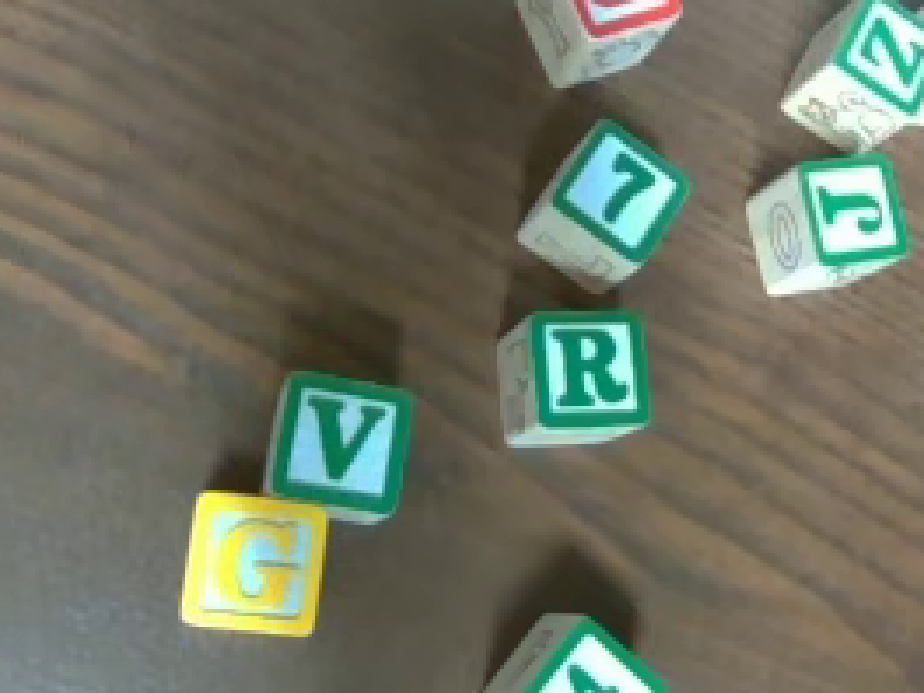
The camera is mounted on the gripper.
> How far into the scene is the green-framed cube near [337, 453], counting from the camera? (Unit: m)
about 0.267 m
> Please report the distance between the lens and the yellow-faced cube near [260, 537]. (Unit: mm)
about 261 mm
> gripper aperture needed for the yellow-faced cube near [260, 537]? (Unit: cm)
about 2.9 cm
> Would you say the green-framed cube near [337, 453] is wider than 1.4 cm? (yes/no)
yes
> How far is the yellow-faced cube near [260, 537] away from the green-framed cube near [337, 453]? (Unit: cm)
about 2.6 cm
